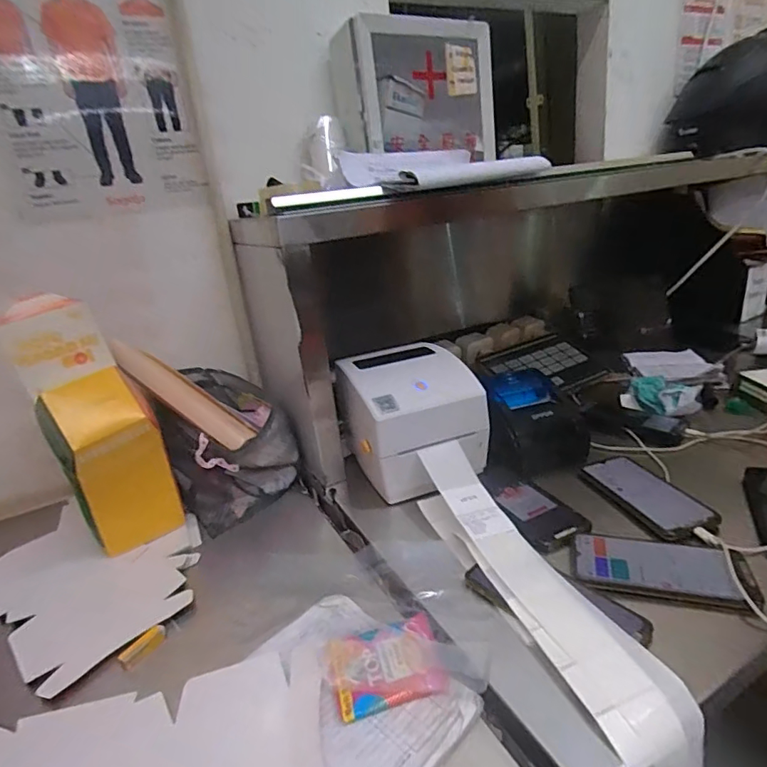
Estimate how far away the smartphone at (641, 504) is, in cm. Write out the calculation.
Edge pixels: (599, 461), (715, 533)
True size across the line of sight: about 18.2 cm
Size in the image = sqrt((715 - 599)^2 + (533 - 461)^2) = 137 px
Focal length: about 490 px
Depth = focal length * true size / size in the image = 490 * 18.2 / 137 = 65.1 cm
